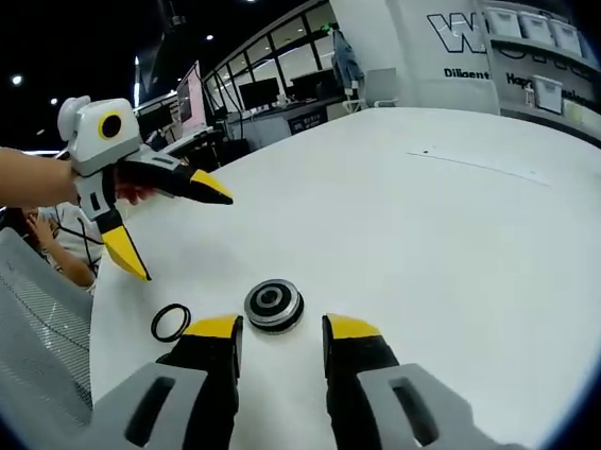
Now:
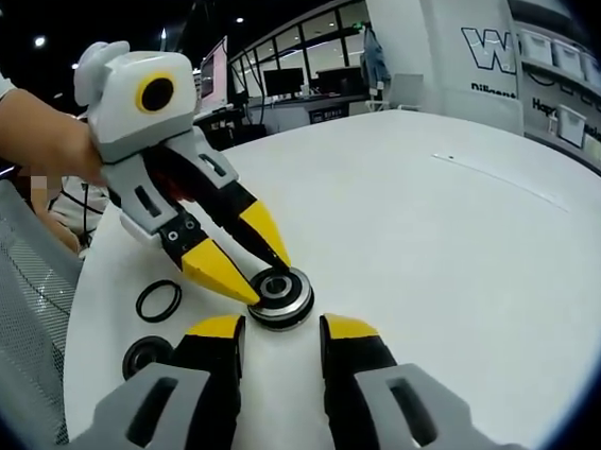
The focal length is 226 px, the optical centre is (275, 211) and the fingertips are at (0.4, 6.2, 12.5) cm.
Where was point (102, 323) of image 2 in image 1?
[120, 347]
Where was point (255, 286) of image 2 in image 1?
[251, 298]
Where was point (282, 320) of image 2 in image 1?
[276, 325]
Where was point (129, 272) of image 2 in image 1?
[139, 299]
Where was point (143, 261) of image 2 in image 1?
[151, 289]
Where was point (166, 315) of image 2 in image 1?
[179, 334]
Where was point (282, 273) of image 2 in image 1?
[274, 285]
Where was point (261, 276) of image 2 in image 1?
[256, 289]
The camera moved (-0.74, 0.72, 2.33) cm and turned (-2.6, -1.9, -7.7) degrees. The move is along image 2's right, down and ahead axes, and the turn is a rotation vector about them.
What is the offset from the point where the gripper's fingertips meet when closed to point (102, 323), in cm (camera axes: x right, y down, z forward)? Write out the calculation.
In image 1: (120, 347)
Lens distortion: too large to triangulate
Depth ≈ 13.8 cm
Right of the camera ≈ -15.4 cm
Down from the camera ≈ 10.0 cm
Offset = (right, down, depth) − fingertips = (-15.4, 10.0, 13.8) − (0.4, 6.2, 12.5) = (-15.8, 3.8, 1.3) cm
Between the fingers? no
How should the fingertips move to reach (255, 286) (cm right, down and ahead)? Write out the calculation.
In image 1: (251, 298)
Lens distortion: small
Corrected for the turn = (251, 298) rotated by (2.6, 1.9, 7.7) degrees = (248, 283)
Parallax in x = 248 − 255 = -7 px, too small to triangulate
Depth ≈ 13.7 cm
Right of the camera ≈ -1.3 cm
Down from the camera ≈ 4.7 cm
Offset = (right, down, depth) − fingertips = (-1.3, 4.7, 13.7) − (0.4, 6.2, 12.5) = (-1.7, -1.5, 1.2) cm
Between the fingers? maybe
